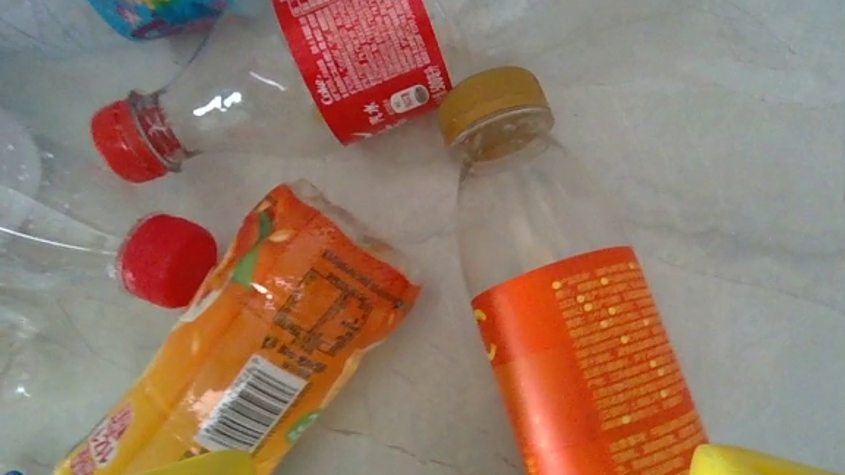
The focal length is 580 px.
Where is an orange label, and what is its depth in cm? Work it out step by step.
Pixel: (593, 387)
Opposite edges: (513, 420), (678, 365)
Size in the image = sqrt((678 - 513)**2 + (420 - 365)**2) = 174 px
Actual size ~ 5.3 cm
Depth = focal length * actual size / size in the image = 580 * 5.3 / 174 = 17.7 cm
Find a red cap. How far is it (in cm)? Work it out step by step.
Pixel: (167, 255)
Opposite edges: (146, 299), (185, 220)
Size in the image = sqrt((185 - 146)**2 + (299 - 220)**2) = 88 px
Actual size ~ 3.0 cm
Depth = focal length * actual size / size in the image = 580 * 3.0 / 88 = 19.8 cm
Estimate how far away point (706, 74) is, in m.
0.233
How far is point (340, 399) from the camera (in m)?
0.229
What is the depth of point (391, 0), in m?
0.181
